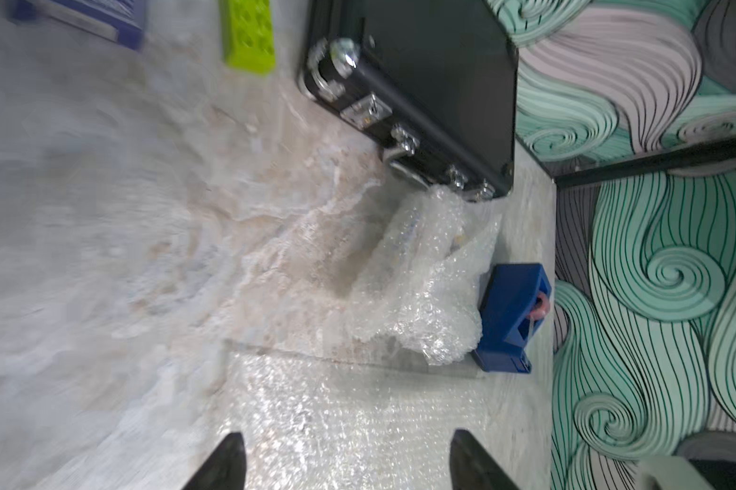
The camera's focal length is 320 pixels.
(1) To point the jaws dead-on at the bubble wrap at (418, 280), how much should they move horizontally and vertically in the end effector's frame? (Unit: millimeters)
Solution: It's 59 millimeters to the right and 47 millimeters down in the gripper's frame.
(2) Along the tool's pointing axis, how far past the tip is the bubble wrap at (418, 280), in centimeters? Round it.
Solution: Close to 17 centimeters.
